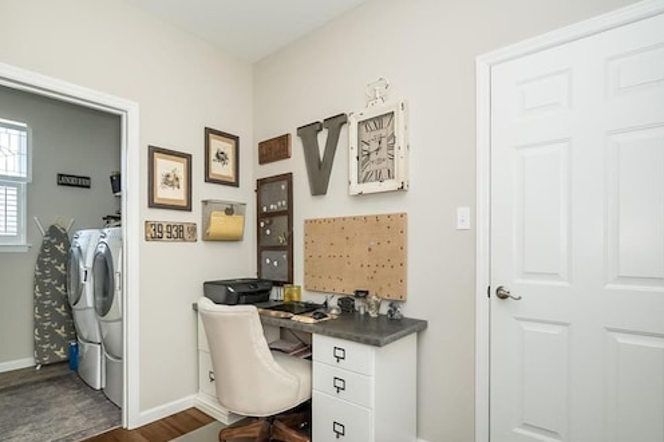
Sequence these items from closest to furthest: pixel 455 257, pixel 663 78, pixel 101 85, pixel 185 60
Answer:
pixel 663 78 → pixel 455 257 → pixel 101 85 → pixel 185 60

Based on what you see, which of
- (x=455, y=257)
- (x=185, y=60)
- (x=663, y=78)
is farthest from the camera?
(x=185, y=60)

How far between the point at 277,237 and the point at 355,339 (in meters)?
1.36

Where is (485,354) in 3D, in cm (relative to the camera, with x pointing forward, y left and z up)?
(186, -79, -69)

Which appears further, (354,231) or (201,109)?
(201,109)

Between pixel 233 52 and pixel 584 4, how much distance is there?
2410 millimetres

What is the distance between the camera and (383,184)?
2264 millimetres

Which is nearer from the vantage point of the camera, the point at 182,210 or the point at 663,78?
the point at 663,78

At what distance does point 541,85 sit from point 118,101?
7.99 feet

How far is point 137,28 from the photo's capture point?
8.37 feet

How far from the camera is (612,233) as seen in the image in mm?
1583

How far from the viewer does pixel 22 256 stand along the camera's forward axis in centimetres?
351

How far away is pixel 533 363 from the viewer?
1.74 meters

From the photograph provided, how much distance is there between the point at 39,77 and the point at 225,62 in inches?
52.0

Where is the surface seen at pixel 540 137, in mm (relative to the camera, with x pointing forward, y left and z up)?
(1780, -989, 393)

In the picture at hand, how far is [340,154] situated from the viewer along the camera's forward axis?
2.55m

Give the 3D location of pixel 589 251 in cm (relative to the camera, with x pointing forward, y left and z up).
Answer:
(163, -114, -14)

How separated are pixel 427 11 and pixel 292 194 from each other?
1.46m

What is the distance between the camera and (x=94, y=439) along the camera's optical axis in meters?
2.19

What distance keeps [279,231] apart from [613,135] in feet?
7.03

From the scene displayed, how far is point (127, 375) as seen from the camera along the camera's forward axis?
237 centimetres

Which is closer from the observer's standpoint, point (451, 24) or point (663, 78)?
point (663, 78)

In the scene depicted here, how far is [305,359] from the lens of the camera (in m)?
2.17
